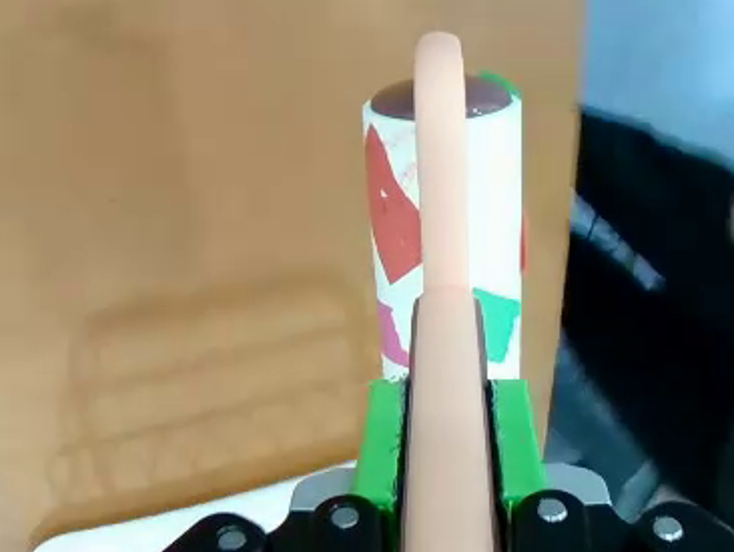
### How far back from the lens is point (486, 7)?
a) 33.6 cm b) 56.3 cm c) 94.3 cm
a) 33.6 cm

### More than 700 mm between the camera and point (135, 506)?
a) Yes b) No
b) No

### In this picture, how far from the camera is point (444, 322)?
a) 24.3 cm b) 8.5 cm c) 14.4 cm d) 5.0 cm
c) 14.4 cm

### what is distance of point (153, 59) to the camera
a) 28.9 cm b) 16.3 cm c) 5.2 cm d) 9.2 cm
a) 28.9 cm

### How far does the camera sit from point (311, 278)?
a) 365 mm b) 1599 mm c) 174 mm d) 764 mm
a) 365 mm

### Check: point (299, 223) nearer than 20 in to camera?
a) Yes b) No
a) Yes

